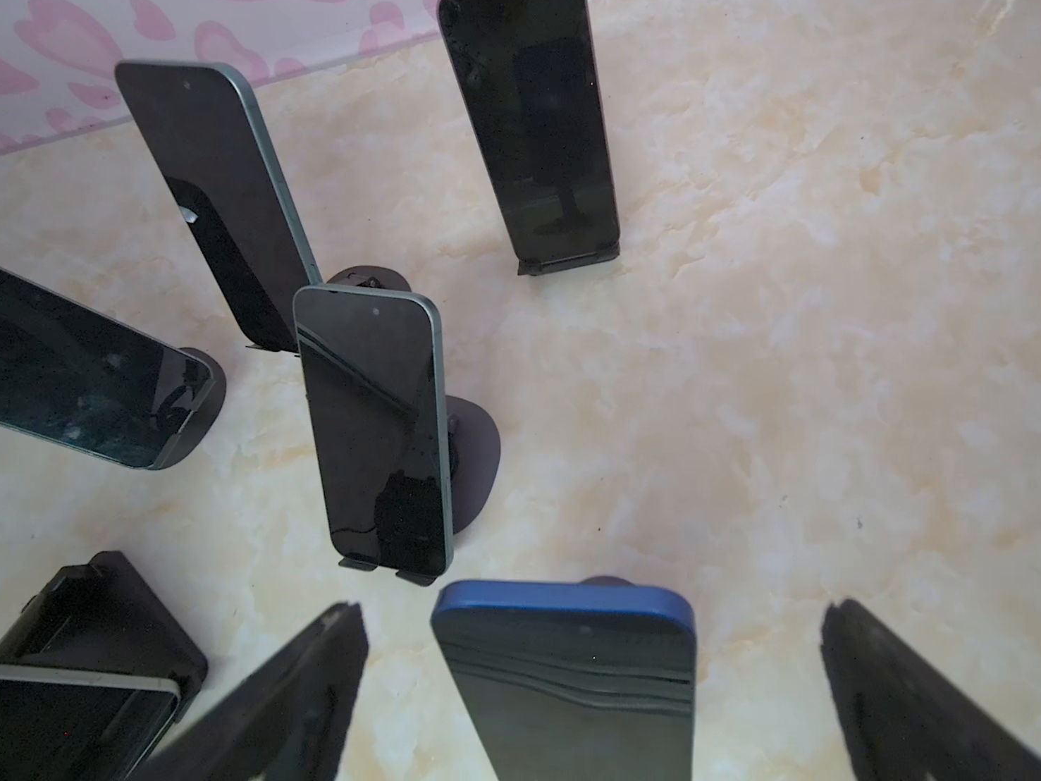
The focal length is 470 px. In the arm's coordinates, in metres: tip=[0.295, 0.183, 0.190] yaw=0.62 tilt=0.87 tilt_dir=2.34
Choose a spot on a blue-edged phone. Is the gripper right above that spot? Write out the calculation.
Blue-edged phone: pixel (573, 662)
Spot straight below the gripper: (602, 618)
Gap right in the picture ≈ -0.010 m
Gap up in the picture ≈ -0.011 m
Picture right, in the arm's axes = (cos(yaw), sin(yaw)) = (cos(0.62), sin(0.62)) = (0.814, 0.581)
Picture up, in the arm's axes = (-sin(yaw), cos(yaw)) = (-0.581, 0.814)
Move = gap right · picture right + gap up · picture up = -0.010 · (0.814, 0.581) + (-0.011) · (-0.581, 0.814) = (-0.002, -0.015) m
New position = tip + move = (0.295, 0.183) + (-0.002, -0.015) = (0.293, 0.168) m
Length of the move = √((-0.002)² + (-0.015)²) = 0.015 m
Lined up (within 0.02 m)? 0.015 < 0.02, so yes
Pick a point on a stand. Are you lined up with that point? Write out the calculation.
Stand: pixel (196, 426)
Spot straight below the gripper: (602, 618)
Gap right in the picture ≈ -0.311 m
Gap up in the picture ≈ 0.101 m
Picture right, in the arm's axes = (cos(yaw), sin(yaw)) = (cos(0.62), sin(0.62)) = (0.814, 0.581)
Picture up, in the arm's axes = (-sin(yaw), cos(yaw)) = (-0.581, 0.814)
Move = gap right · picture right + gap up · picture up = -0.311 · (0.814, 0.581) + 0.101 · (-0.581, 0.814) = (-0.312, -0.098) m
New position = tip + move = (0.295, 0.183) + (-0.312, -0.098) = (-0.017, 0.085) m
Length of the move = √((-0.312)² + (-0.098)²) = 0.327 m
Lined up (within 0.02 m)? 0.327 ≥ 0.02, so no
